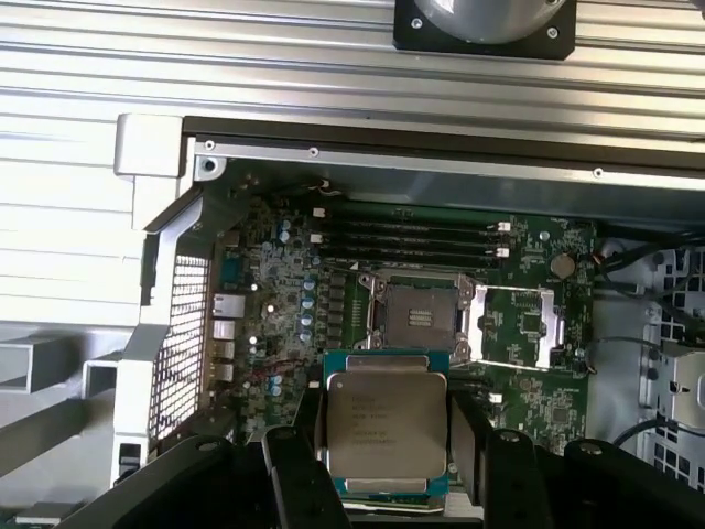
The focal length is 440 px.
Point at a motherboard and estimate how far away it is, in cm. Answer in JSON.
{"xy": [324, 274], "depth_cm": 35.5}
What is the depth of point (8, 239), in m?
0.379
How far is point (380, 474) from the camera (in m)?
0.155
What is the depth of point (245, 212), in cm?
30.9
